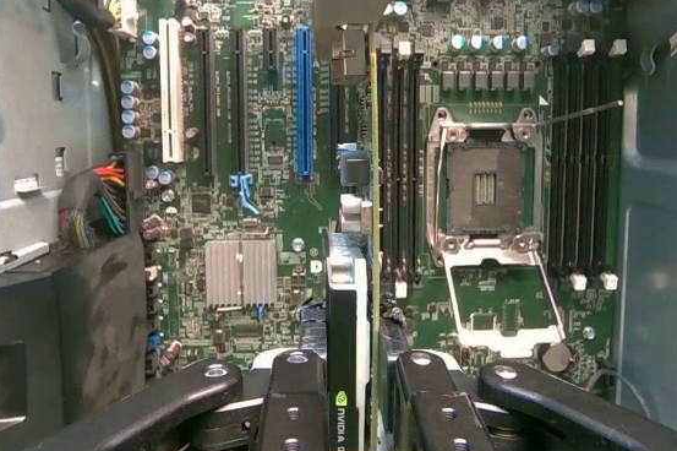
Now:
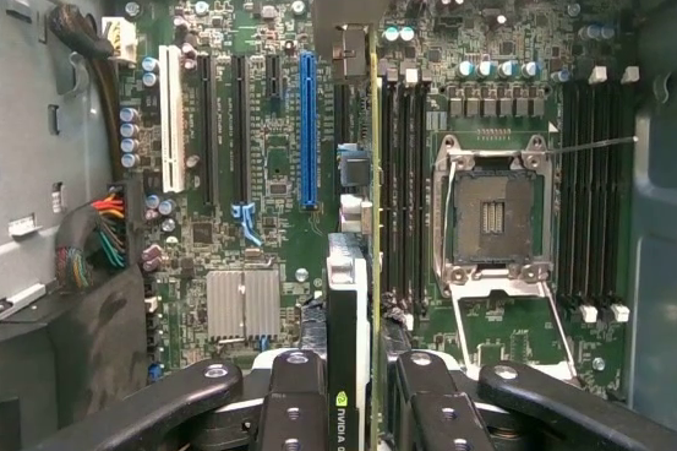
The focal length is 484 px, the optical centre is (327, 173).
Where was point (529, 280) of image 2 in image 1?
[520, 249]
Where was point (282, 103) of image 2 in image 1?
[279, 76]
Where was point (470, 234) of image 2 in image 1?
[463, 205]
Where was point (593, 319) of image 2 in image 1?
[582, 287]
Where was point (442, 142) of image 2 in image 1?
[435, 115]
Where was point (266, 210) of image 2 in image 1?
[263, 181]
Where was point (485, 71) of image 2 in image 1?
[477, 45]
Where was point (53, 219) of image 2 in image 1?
[56, 182]
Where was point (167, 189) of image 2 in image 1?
[166, 159]
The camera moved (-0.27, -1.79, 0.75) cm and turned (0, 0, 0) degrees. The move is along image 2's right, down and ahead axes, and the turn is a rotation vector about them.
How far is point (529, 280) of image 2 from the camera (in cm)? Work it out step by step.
Same point in image 1: (520, 249)
Lens distortion: small
Corrected for the turn = (520, 249) rotated by (0, 0, 0) degrees = (520, 249)
Parallax in y = 249 - 280 = -31 px
Pixels from centre = 249 - 173 = 76 px
Depth = (focal length × move down - pixels from centre × move ahead) / parallax = (484 × (-1.79) - 76 × 0.75) / (-31) = (-866.36 - 57) / (-31) = -923.36 / (-31) = 29.8 cm
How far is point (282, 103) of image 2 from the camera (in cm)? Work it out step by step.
Same point in image 1: (279, 76)
Lens distortion: small
Corrected for the turn = (279, 76) rotated by (0, 0, 0) degrees = (279, 76)
Parallax in y = 76 - 103 = -27 px
Pixels from centre = 76 - 173 = -97 px
Depth = (focal length × move down - pixels from centre × move ahead) / parallax = (484 × (-1.79) - (-97) × 0.75) / (-27) = (-866.36 - (-72.75)) / (-27) = -793.61 / (-27) = 29.4 cm
